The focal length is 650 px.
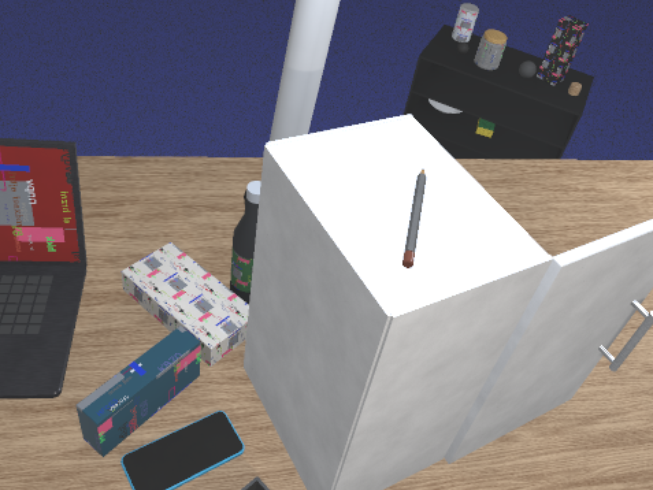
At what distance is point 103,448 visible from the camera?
844mm

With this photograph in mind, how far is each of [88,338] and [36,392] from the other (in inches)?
4.32

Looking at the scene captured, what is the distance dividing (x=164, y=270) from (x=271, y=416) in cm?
29.0

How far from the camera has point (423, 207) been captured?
659 mm

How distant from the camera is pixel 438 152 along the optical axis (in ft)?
2.395

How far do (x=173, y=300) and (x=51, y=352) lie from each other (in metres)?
0.180

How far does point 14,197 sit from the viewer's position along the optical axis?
0.976 m

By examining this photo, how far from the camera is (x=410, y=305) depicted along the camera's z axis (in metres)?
0.562

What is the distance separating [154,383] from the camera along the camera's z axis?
2.822ft

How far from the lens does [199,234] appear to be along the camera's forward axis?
45.71 inches

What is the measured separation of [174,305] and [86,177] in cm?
38.8

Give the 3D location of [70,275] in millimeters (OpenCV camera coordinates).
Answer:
(-402, 48, 1042)

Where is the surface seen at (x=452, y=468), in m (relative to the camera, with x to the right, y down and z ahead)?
(0.176, 0.312, 0.912)

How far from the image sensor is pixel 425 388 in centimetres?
69.8

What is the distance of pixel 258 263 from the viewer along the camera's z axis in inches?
31.78

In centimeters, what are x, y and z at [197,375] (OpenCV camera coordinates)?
(-18.5, 18.9, 95.5)
